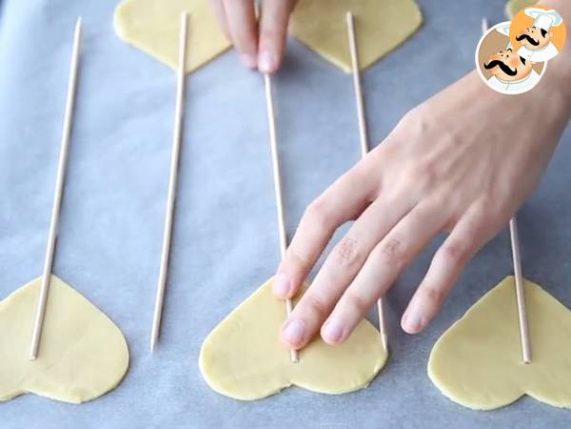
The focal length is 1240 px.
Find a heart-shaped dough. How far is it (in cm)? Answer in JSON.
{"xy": [269, 360], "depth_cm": 61.2}
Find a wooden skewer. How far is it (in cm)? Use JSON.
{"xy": [516, 272], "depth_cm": 63.8}
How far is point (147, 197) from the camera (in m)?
0.67
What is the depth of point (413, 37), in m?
0.73
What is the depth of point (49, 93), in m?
0.71
